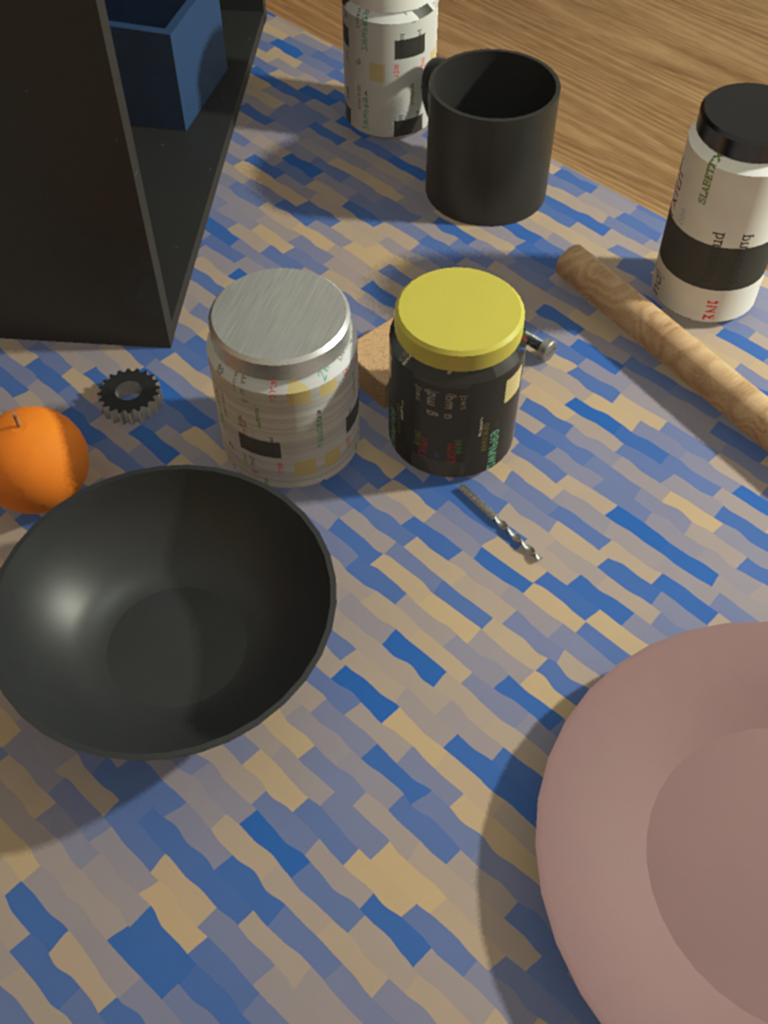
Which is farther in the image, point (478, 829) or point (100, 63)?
point (100, 63)

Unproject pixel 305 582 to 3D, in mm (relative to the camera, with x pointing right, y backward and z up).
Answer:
(-41, -559, -36)

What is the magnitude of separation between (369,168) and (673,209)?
25.2 cm

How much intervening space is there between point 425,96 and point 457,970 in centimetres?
61.6

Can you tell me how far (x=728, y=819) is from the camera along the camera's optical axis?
0.51 meters

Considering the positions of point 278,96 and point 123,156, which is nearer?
point 123,156

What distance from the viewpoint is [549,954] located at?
1.556ft

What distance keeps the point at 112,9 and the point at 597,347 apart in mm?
491

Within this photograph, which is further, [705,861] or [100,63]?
[100,63]

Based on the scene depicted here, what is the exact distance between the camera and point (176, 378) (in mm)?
689

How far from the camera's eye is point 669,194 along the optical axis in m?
1.91

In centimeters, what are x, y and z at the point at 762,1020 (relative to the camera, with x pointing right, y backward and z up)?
(15.9, -45.4, -21.4)

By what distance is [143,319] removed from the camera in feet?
2.25

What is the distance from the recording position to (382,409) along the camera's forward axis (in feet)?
2.21

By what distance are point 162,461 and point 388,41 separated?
0.36m

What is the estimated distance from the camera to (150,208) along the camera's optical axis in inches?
30.56

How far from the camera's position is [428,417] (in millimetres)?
596
